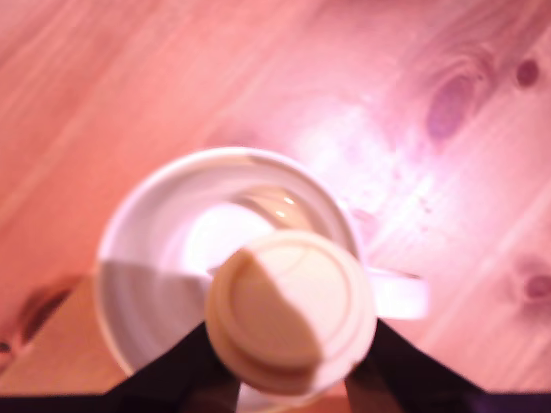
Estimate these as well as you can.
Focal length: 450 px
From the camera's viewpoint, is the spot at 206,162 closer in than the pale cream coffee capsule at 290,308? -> No
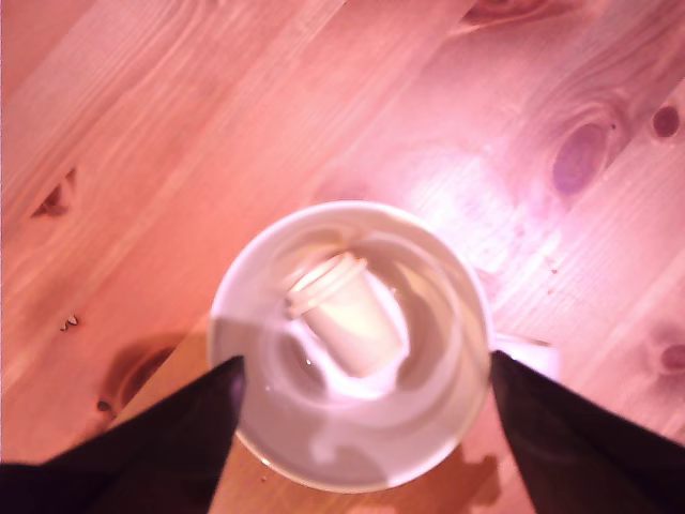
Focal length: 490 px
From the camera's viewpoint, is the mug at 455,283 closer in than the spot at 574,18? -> Yes
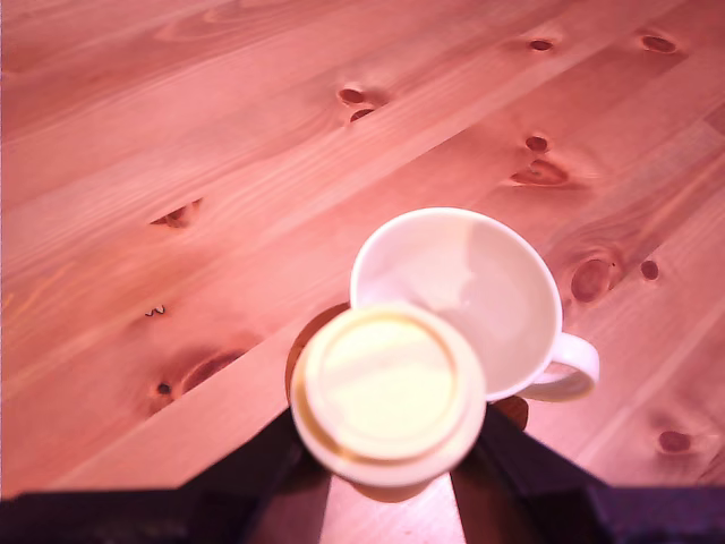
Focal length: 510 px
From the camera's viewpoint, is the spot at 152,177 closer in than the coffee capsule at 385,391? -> No
